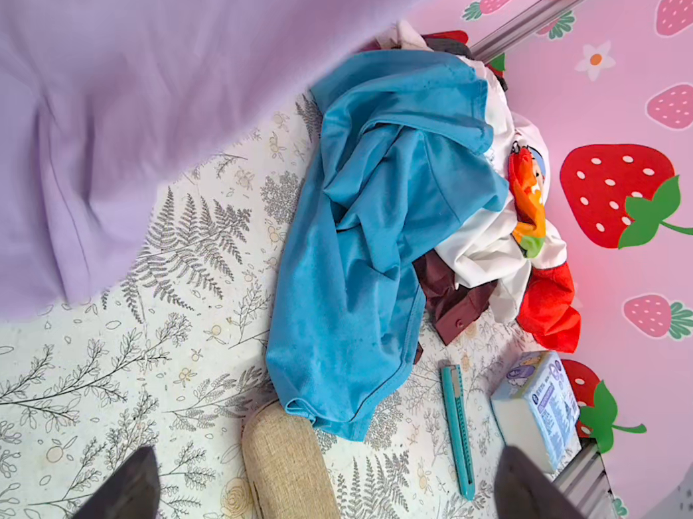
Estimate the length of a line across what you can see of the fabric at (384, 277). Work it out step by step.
Real size ≈ 40.7 cm
Opposite edges: (355, 440), (426, 52)
Size in the image = sqrt((426 - 355)^2 + (440 - 52)^2) = 394 px
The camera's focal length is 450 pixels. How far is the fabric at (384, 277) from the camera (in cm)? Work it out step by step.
Distance from the camera = focal length * real size / size in the image = 450 * 40.7 / 394 = 46.5 cm
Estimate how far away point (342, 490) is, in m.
0.42
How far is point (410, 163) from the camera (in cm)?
49.6
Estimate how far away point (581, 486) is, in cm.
71.8
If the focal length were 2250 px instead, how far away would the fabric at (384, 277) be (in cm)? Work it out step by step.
Distance from the camera = focal length * real size / size in the image = 2250 * 40.7 / 394 = 232.4 cm
